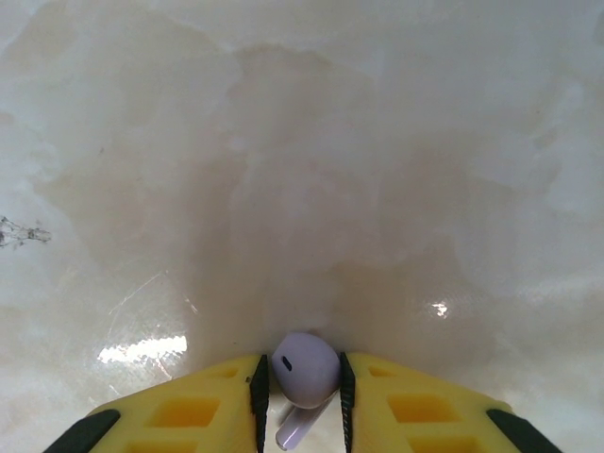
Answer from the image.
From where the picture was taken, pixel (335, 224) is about 0.08 m away.
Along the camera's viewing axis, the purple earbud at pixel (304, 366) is 0.09 m out.
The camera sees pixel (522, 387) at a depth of 0.10 m.
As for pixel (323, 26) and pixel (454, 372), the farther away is pixel (454, 372).
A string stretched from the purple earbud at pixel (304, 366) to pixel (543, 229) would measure 0.06 m.
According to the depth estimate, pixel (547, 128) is 0.08 m from the camera.
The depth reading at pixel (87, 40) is 0.07 m.
